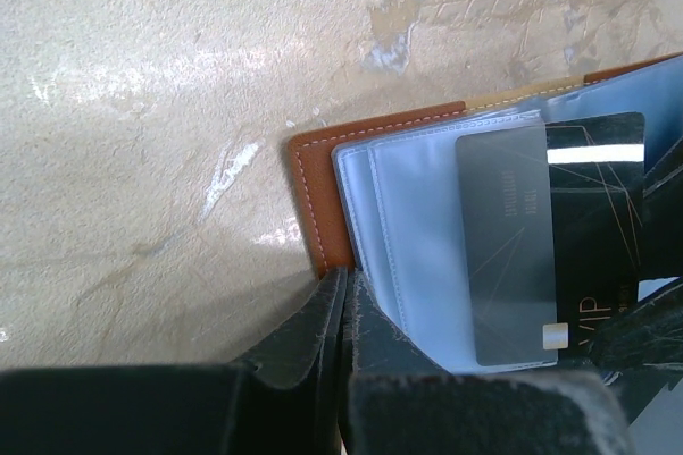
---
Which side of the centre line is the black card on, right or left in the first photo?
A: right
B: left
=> A
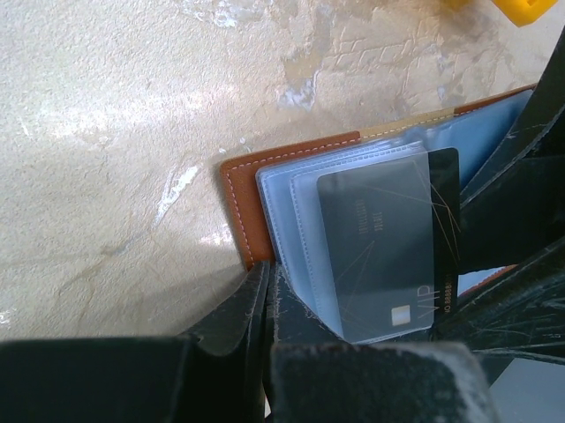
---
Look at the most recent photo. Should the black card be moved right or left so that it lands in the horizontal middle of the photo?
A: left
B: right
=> A
